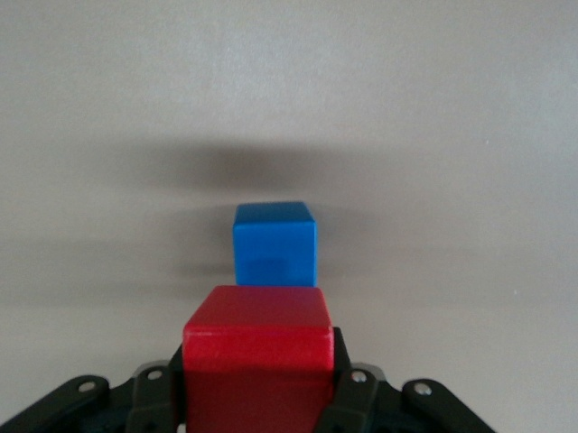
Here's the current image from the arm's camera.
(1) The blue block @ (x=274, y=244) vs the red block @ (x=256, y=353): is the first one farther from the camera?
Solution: Yes.
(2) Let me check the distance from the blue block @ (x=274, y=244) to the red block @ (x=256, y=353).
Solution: 0.090 m.
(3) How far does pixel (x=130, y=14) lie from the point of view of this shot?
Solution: 0.209 m.
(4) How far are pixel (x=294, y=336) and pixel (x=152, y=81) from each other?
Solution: 0.183 m.
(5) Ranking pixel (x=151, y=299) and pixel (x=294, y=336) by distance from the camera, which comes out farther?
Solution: Pixel (x=151, y=299).
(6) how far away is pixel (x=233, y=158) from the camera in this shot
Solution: 0.238 m.
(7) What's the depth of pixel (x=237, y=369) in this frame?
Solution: 0.125 m.
